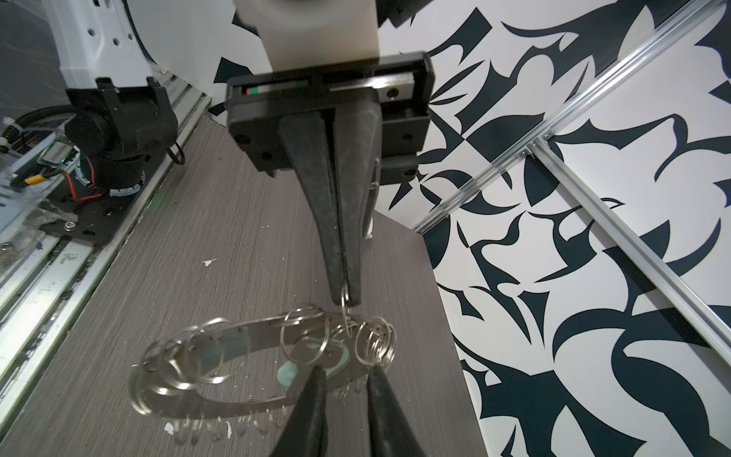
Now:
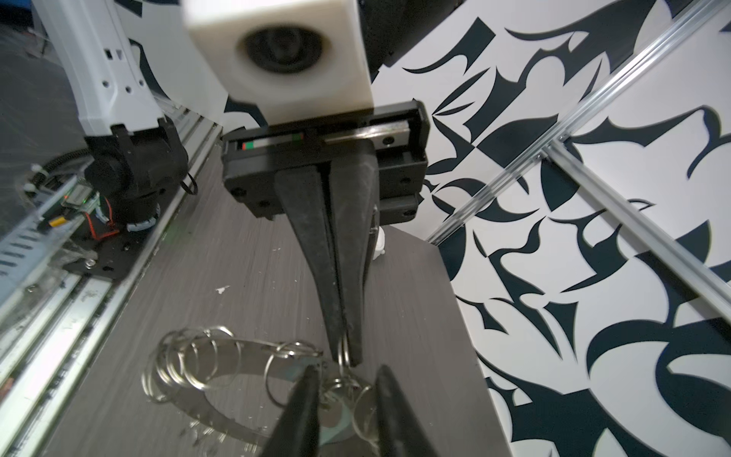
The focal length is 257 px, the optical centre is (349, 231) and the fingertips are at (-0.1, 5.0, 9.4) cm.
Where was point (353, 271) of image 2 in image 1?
[355, 216]
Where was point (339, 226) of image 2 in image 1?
[342, 172]
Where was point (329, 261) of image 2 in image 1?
[331, 206]
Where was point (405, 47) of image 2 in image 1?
[413, 7]
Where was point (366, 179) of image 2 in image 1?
[369, 126]
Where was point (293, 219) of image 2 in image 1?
[297, 164]
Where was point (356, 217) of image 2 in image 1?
[359, 164]
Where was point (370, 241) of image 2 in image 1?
[369, 196]
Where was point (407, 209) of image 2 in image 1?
[407, 168]
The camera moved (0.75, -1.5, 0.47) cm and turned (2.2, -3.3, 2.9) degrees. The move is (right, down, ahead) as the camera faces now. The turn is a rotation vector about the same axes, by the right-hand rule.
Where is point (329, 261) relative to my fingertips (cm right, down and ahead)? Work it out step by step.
Match in image 1: (331, 206)
Lens distortion: small, but non-square pixels can throw off triangulation
Depth by eye ≈ 11.1 cm
Right of the camera = (x - centre x) × depth / focal length = (329 - 349) × 11.1 / 257 = -0.9 cm
Down from the camera = (y - centre y) × depth / focal length = (261 - 231) × 11.1 / 257 = 1.3 cm
Offset = (right, down, depth) - fingertips = (-0.9, 1.3, 11.1) - (-0.1, 5.0, 9.4) = (-0.8, -3.7, 1.7) cm
Between the fingers? no
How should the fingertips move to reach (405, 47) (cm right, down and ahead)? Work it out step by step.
Match in image 1: (413, 7)
Lens distortion: small, but non-square pixels can throw off triangulation
Depth by eye ≈ 15.9 cm
Right of the camera ≈ 3.5 cm
Down from the camera ≈ -10.7 cm
Offset = (right, down, depth) - fingertips = (3.5, -10.7, 15.9) - (-0.1, 5.0, 9.4) = (3.6, -15.7, 6.5) cm
Between the fingers? no
